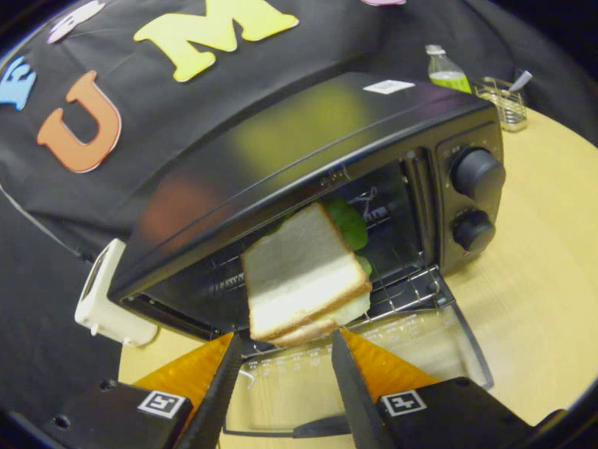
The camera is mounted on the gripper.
1. At what distance from the camera does the black toaster oven at 281,142 appear?
17.1 cm
2. Distance from the white appliance at 103,301 to the black toaster oven at 281,142?
40.3 cm
3. Tell me the distance from the camera to the spot at 305,389.
20.1 cm
4. Camera-to-white appliance at 103,301 range?
29.3 cm
5. Tell me the distance from the camera to the spot at 114,156.
48.3 cm
6. Give me the depth of the spot at 473,247.
16.0 cm
7. Which object, the spot at 108,216 or the spot at 470,188, has more distance to the camera?
The spot at 108,216
